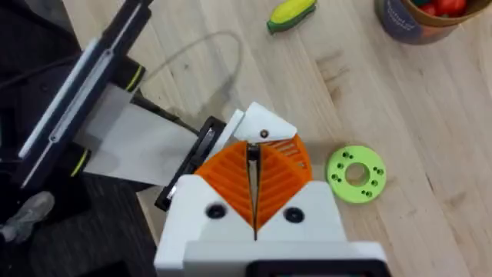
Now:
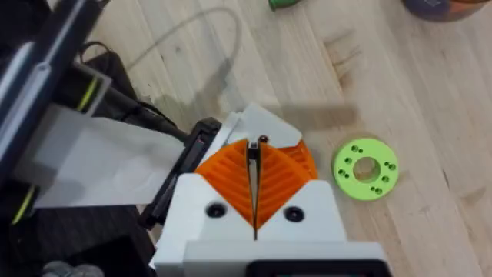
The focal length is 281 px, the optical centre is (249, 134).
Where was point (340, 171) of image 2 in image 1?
[333, 176]
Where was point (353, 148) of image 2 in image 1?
[344, 154]
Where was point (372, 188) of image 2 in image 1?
[363, 192]
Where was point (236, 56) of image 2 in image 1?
[238, 72]
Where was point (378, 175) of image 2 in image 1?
[368, 180]
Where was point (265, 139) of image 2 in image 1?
[266, 135]
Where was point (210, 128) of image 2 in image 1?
[219, 122]
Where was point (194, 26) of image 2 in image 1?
[201, 47]
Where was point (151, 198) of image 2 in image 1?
[167, 182]
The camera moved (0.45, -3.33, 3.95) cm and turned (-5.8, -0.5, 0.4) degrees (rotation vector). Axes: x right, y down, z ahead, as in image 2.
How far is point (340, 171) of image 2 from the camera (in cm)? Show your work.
Match in image 1: (333, 176)
Lens distortion: small
Without the rotation = (333, 176) rotated by (5.8, 0.5, -0.4) degrees = (335, 147)
Disparity in y = 147 - 171 = -24 px
Pixels from centre = 147 - 134 = 13 px
Depth = (focal length * move down - pixels from centre * move ahead) / disparity = (281 * (-3.33) - 13 * 3.95) / (-24) = (-935.73 - 51.35) / (-24) = -987.08 / (-24) = 41.1 cm
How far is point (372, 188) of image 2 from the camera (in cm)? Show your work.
Match in image 1: (363, 192)
Lens distortion: small
Without the rotation = (363, 192) rotated by (5.8, 0.5, -0.4) degrees = (364, 162)
Disparity in y = 162 - 188 = -26 px
Pixels from centre = 162 - 134 = 28 px
Depth = (focal length * move down - pixels from centre * move ahead) / disparity = (281 * (-3.33) - 28 * 3.95) / (-26) = (-935.73 - 110.6) / (-26) = -1046.33 / (-26) = 40.2 cm
